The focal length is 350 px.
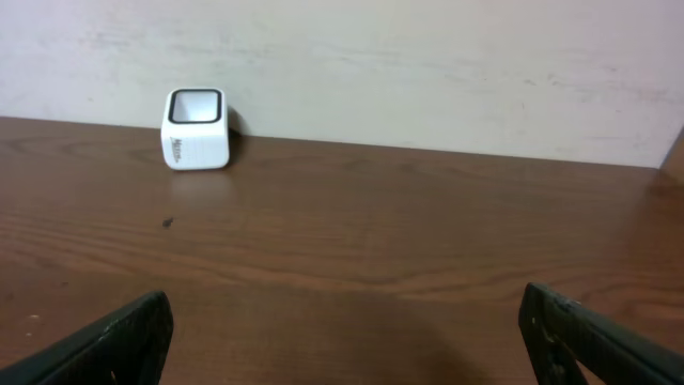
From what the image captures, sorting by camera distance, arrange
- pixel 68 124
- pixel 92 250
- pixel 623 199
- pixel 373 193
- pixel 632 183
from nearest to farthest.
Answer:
pixel 92 250 → pixel 373 193 → pixel 623 199 → pixel 632 183 → pixel 68 124

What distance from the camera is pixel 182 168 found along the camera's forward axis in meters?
0.48

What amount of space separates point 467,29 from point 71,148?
623 mm

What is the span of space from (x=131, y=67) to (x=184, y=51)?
9.7cm

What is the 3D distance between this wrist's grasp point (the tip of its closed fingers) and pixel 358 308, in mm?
221

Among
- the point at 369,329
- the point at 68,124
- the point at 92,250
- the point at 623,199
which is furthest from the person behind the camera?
the point at 68,124

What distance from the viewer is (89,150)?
1.728ft

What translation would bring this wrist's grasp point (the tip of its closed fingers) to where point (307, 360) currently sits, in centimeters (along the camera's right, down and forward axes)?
(-2.3, 9.2, 16.4)

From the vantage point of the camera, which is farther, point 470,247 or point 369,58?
point 369,58

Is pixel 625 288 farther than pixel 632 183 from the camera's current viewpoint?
No

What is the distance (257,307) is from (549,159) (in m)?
0.56

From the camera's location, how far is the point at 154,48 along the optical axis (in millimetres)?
543

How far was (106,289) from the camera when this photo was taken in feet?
1.00

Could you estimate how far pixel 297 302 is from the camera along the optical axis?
0.31m

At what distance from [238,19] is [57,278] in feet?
1.33

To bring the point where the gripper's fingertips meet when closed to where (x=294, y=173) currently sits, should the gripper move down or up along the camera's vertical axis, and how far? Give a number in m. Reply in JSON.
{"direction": "up", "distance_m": 0.060}

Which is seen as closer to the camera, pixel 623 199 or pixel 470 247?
pixel 470 247

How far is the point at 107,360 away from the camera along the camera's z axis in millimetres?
72

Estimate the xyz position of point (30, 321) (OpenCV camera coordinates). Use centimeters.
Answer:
(-24.4, 10.3, 27.2)

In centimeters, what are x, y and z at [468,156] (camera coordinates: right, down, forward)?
(22.2, -5.9, 59.1)

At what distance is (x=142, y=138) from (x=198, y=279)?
0.36m

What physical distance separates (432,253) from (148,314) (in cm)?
32.5

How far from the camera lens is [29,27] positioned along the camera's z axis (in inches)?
21.19

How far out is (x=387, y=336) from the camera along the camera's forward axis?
28.1cm

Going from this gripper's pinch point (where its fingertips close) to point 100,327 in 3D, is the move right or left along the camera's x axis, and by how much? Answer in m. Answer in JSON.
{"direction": "left", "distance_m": 0.050}

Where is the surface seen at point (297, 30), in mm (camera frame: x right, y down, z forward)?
(-62, -240, 518)

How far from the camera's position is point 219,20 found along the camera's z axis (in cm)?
51.7
